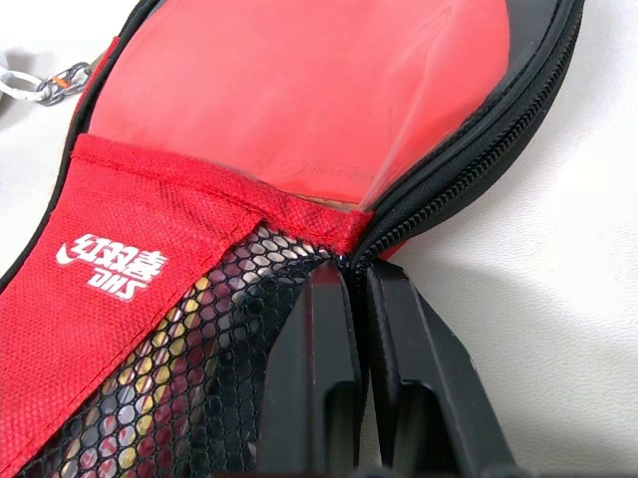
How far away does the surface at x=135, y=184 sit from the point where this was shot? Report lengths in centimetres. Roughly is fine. 12 centimetres
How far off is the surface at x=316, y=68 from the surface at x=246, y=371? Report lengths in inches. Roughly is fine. 4 inches
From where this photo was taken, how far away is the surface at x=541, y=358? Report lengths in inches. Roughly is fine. 4 inches
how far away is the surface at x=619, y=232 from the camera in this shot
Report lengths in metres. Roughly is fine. 0.10 metres
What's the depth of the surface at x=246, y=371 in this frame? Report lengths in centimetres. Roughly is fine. 9 centimetres
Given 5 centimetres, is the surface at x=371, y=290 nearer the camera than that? no
